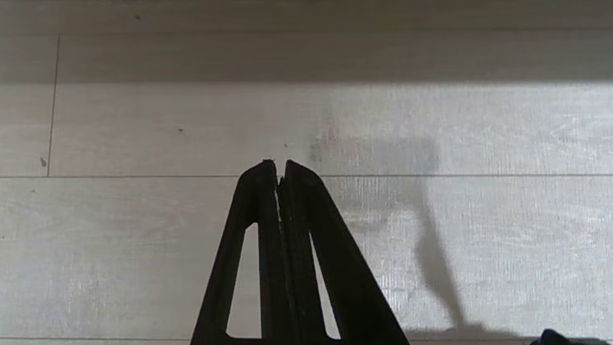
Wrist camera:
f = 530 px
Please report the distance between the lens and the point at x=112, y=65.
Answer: Its depth is about 67.0 cm.
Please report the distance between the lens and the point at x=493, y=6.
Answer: Its depth is about 74.0 cm.
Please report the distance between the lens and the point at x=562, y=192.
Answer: Its depth is about 68.8 cm.
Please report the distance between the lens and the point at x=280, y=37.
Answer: Its depth is about 70.2 cm.
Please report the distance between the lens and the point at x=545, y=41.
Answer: Its depth is about 73.5 cm.
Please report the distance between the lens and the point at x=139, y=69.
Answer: Its depth is about 67.2 cm.
